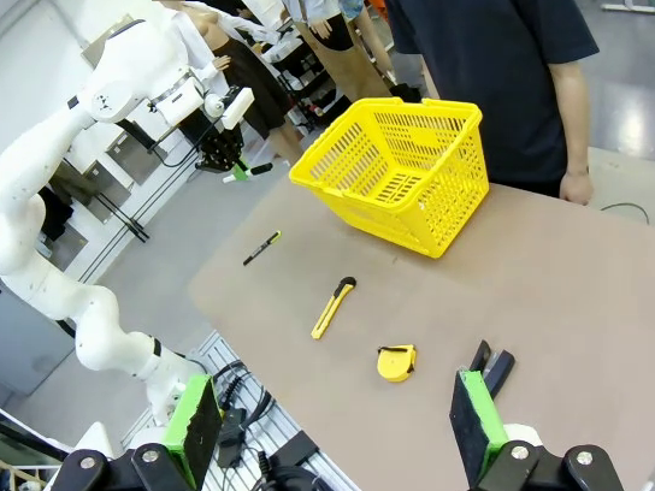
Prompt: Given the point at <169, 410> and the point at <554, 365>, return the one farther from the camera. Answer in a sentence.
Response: I think the point at <169, 410>.

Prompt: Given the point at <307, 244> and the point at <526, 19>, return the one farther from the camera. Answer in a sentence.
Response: I think the point at <307, 244>.

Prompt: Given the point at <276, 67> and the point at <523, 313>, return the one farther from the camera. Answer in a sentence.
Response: I think the point at <276, 67>.

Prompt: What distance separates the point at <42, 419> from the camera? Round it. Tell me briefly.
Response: About 313 cm from the camera.

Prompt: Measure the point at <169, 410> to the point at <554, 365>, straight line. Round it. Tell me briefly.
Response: Close to 94 cm.

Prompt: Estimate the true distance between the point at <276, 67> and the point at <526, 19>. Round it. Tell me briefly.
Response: About 242 cm, straight-line.

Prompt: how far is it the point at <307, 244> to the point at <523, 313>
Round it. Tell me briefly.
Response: Roughly 56 cm in a straight line.

